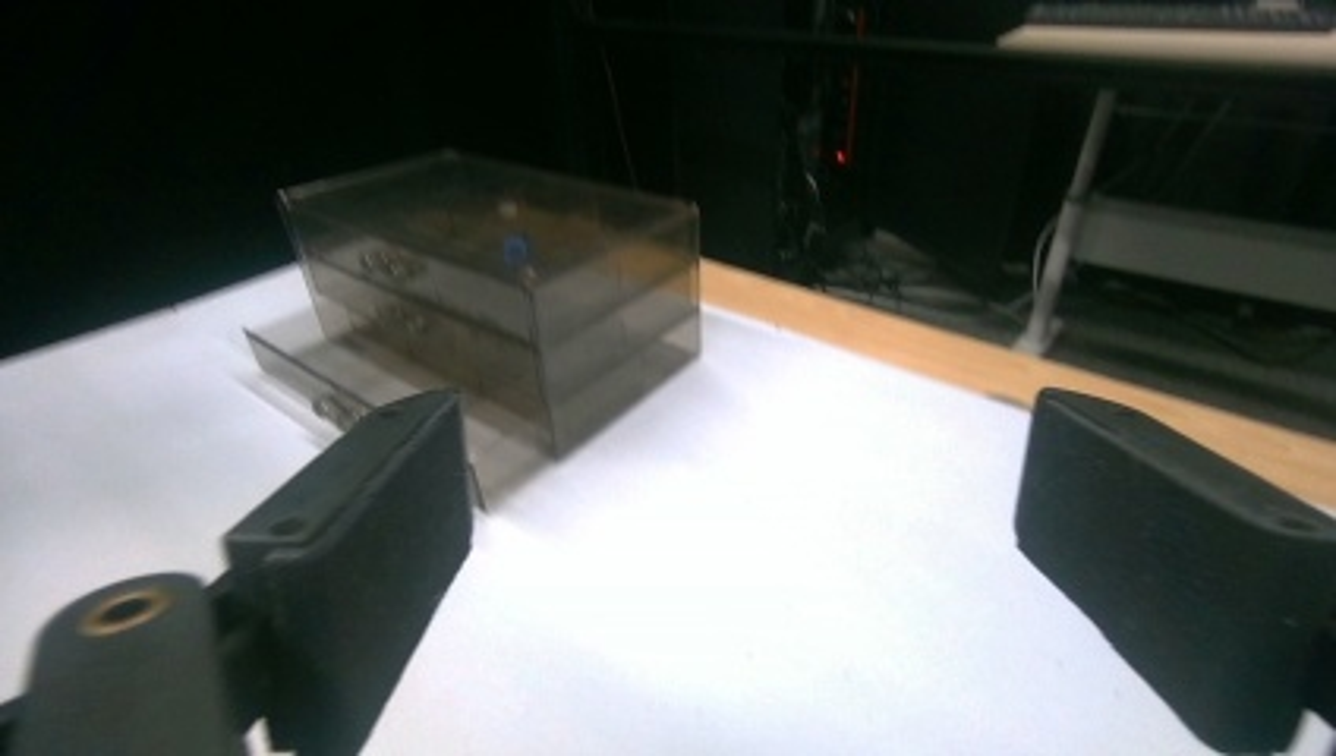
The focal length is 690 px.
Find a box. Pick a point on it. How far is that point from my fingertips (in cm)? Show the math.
Where the fingertips would meet: at (721, 430), depth ~ 11.2 cm
Box: at (489, 291), depth ~ 34.1 cm
Ahead = object depth - fingertip depth = 34.1 - 11.2 = 22.9 cm
Right of the fingertips ~ -9.7 cm
Down from the fingertips ~ -5.3 cm
Straight-line distance = sqrt(ahead**2 + right**2 + down**2) = sqrt(22.9**2 + (-9.7)**2 + (-5.3)**2) = 25.4 cm
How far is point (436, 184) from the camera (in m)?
0.500
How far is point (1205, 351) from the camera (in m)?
1.676
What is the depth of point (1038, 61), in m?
0.952
